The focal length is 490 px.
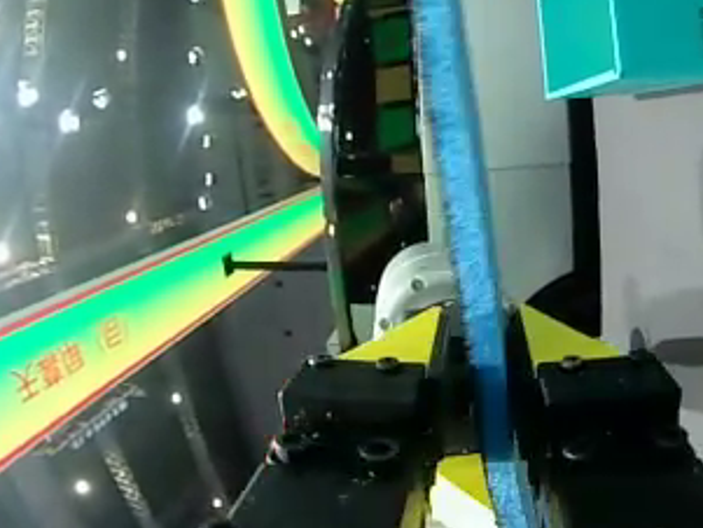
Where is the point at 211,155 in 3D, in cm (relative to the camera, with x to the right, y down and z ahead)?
(-210.7, -147.2, 702.5)

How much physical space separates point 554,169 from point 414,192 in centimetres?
81.2

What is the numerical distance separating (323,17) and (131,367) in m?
5.473

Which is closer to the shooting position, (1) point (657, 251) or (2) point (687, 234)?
(2) point (687, 234)

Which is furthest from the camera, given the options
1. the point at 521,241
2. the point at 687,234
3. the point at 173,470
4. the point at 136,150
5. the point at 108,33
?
the point at 173,470

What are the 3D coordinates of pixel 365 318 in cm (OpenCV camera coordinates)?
(7.6, 33.7, 305.5)

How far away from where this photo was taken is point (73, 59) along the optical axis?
4.982 m

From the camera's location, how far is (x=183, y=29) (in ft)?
20.192

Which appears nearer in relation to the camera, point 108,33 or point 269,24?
point 108,33

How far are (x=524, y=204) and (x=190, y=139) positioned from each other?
5.434 m

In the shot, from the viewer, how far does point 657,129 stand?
55.1cm

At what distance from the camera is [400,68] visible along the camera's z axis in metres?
2.638

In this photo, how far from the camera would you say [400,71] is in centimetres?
264.3

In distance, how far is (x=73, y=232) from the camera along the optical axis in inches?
214.59

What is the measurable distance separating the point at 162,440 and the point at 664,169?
7480 mm

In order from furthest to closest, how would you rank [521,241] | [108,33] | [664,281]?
1. [108,33]
2. [521,241]
3. [664,281]

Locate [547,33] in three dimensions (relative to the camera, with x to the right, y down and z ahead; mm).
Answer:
(278, -329, 617)

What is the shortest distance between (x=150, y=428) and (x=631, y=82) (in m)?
7.407

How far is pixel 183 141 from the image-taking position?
6586mm

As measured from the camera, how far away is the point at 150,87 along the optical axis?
5975 mm

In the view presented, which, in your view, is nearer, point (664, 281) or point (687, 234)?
point (687, 234)

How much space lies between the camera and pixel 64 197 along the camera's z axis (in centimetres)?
528.6

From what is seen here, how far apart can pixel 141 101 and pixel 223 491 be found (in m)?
6.118
